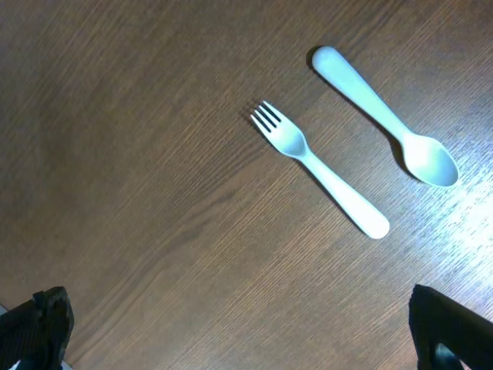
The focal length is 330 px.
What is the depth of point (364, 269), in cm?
30.9
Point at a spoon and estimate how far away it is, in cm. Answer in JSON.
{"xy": [430, 162], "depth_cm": 28.4}
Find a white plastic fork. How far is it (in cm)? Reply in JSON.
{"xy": [283, 135], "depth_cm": 29.2}
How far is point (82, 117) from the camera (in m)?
0.31
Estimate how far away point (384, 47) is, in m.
0.28
